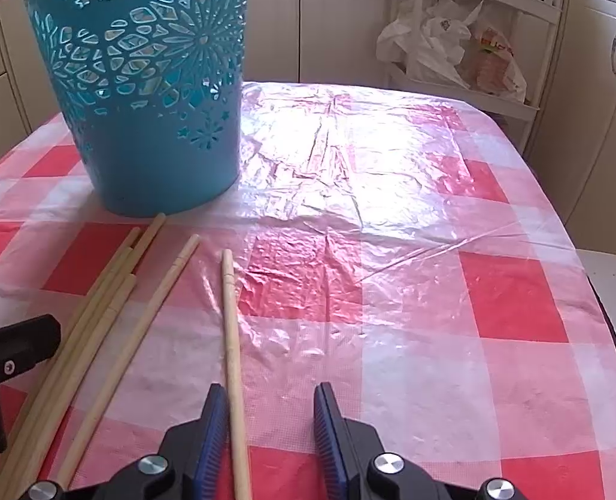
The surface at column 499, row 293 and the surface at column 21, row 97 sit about 1648 millimeters from each other.
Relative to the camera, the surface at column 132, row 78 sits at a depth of 141 millimeters.
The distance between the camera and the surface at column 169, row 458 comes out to 72 millimeters.
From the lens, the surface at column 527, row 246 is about 198 millimeters away.
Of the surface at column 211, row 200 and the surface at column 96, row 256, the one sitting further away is the surface at column 211, row 200.
